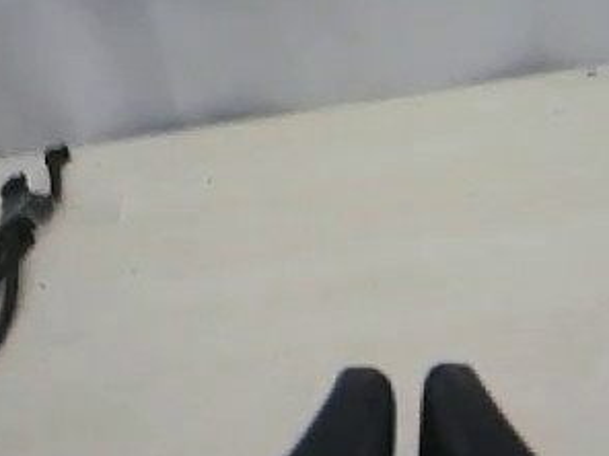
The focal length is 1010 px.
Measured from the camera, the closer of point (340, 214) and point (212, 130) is point (340, 214).
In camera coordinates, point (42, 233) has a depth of 65.9 centimetres.
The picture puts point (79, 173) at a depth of 73.0 centimetres.
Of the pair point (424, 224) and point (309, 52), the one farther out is point (309, 52).
